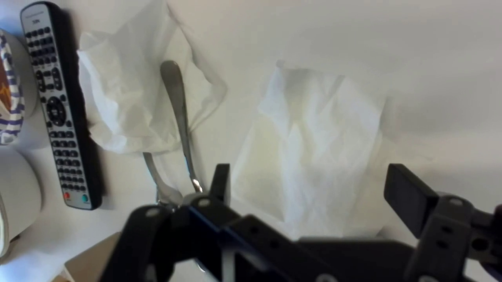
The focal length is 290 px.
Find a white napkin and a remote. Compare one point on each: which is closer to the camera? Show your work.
White napkin: pixel (122, 56), depth ~ 19.4 cm
Remote: pixel (46, 22), depth ~ 26.0 cm
Depths: 19.4 < 26.0
Closer: white napkin
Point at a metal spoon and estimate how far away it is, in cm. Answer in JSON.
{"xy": [170, 69], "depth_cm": 23.2}
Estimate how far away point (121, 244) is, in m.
0.09
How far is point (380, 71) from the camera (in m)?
0.17
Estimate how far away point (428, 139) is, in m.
0.17
